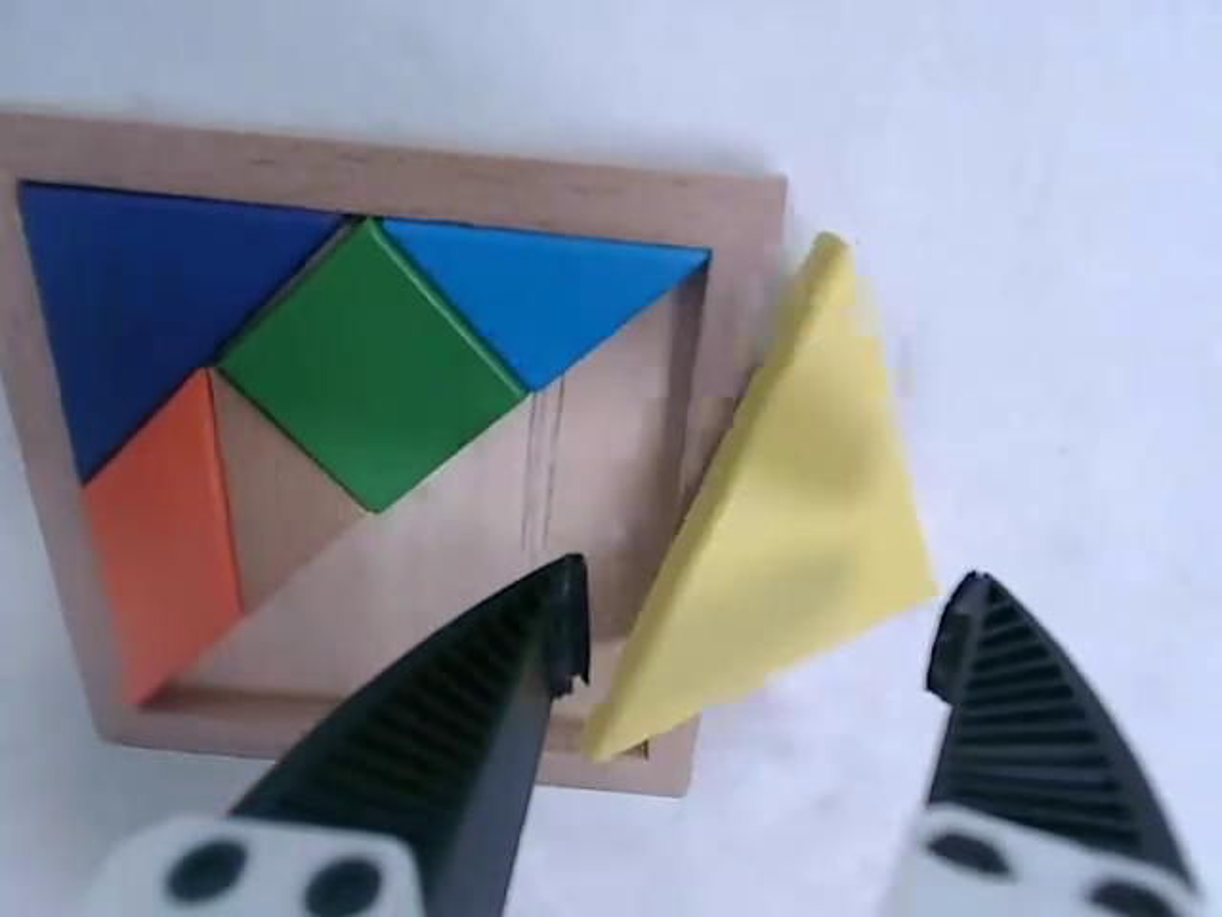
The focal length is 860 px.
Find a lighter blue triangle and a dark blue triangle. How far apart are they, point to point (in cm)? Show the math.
Lighter blue triangle: pixel (533, 285), depth: about 13.0 cm
Dark blue triangle: pixel (136, 285), depth: about 13.1 cm
Gap across the image: about 6.0 cm
Depth gap = 13.1 - 13.0 = 0.1 cm
Straight-line distance = sqrt(gap across the image^2 + depth gap^2) = sqrt(6.0^2 + 0.1^2) = 6.0 cm
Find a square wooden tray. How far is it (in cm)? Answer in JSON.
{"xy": [741, 285], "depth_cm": 13.1}
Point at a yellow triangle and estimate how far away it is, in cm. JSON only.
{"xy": [793, 516], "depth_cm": 14.8}
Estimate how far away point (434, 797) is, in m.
0.085
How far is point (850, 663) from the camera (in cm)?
16.7
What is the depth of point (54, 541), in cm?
15.9
